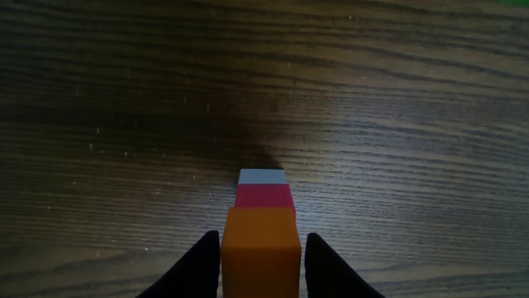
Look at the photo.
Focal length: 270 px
How far are the fingers' ends from the orange cube seen at (260, 261) (cm)? Number only.
Answer: 1.1
How far are the fingers' ends from the red cube seen at (264, 196) (cm)? Number only.
Answer: 2.7
